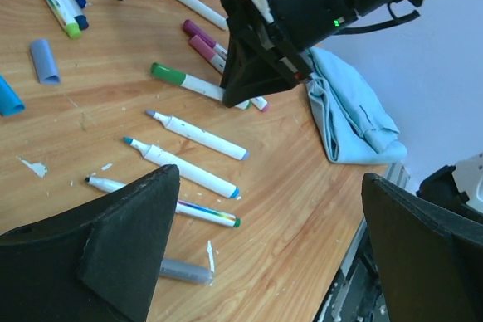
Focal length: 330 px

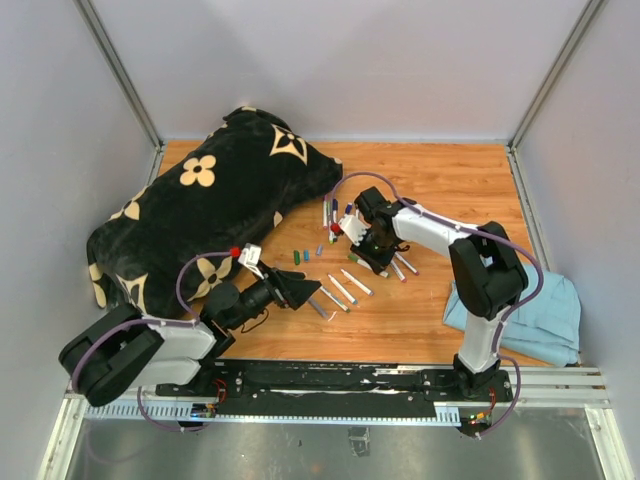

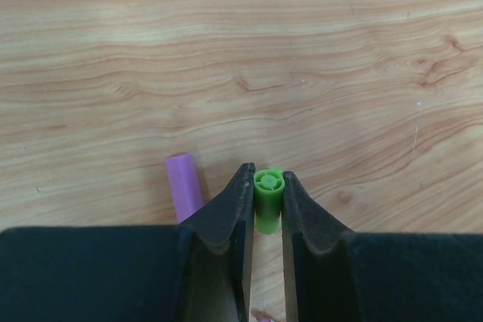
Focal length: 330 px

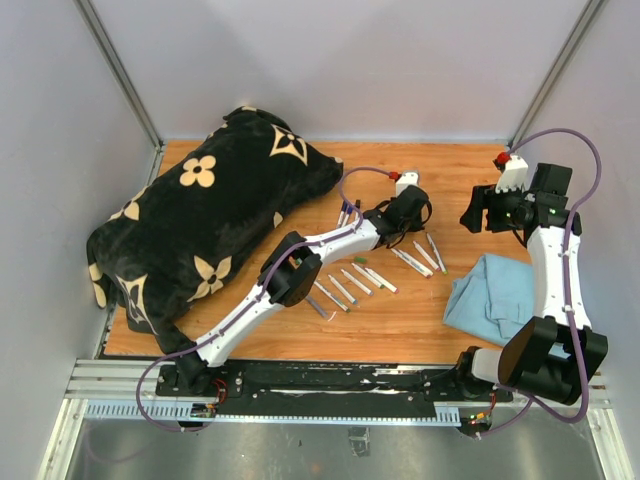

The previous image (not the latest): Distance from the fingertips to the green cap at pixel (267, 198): three centimetres.
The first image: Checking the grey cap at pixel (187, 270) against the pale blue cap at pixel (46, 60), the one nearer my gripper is the grey cap.
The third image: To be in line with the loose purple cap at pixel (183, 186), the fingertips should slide four centimetres to the left.
